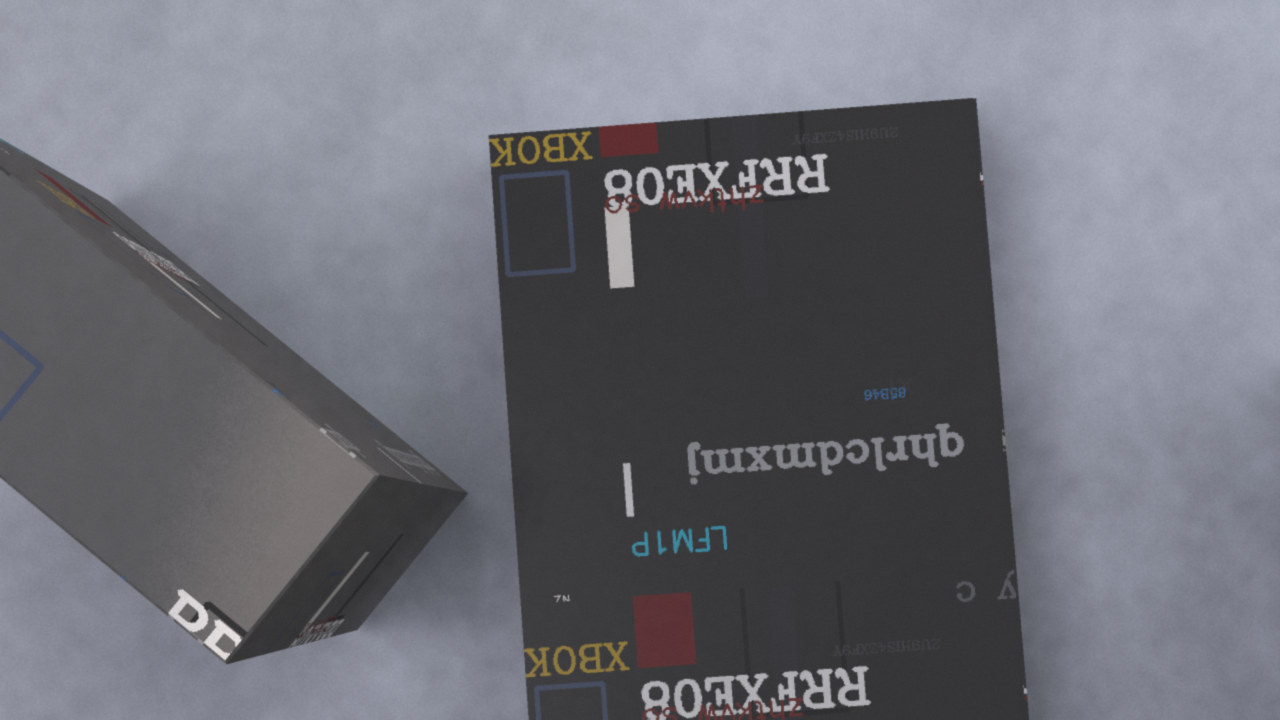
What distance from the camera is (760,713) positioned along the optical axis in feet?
2.405

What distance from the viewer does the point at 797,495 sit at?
29.06 inches

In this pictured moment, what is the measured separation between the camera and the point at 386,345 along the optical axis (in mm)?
779

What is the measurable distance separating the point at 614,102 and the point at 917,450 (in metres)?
0.156

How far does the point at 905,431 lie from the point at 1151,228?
114 mm

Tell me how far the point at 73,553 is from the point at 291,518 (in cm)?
24.3

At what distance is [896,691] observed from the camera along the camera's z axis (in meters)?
0.733

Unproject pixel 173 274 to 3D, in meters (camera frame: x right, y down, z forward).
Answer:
(-0.135, -0.025, 0.678)

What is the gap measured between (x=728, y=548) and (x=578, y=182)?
126 mm

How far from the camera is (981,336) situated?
2.429 ft

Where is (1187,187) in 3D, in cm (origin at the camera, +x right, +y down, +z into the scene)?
(18.2, -5.7, 77.6)

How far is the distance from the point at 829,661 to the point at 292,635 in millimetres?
187

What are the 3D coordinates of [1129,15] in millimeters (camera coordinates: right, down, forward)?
(164, -115, 781)

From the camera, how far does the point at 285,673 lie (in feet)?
2.529

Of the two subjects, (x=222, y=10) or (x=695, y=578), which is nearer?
(x=695, y=578)

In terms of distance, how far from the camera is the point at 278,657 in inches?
30.37

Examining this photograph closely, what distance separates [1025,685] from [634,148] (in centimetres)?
21.0

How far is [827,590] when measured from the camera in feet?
2.413

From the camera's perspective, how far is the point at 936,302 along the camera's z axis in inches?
29.20
